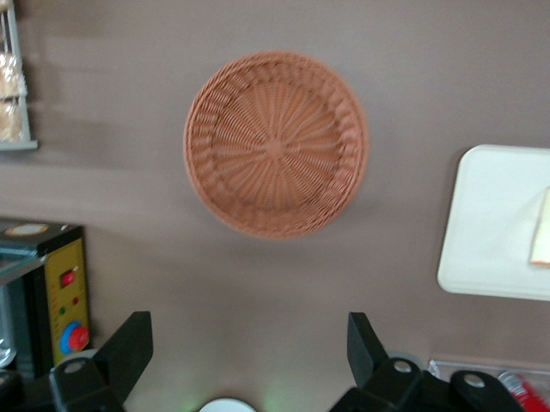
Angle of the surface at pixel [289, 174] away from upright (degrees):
89
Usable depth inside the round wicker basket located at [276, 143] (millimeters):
45
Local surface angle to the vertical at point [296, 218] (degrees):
40
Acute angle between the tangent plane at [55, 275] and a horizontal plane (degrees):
89
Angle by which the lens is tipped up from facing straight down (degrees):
14
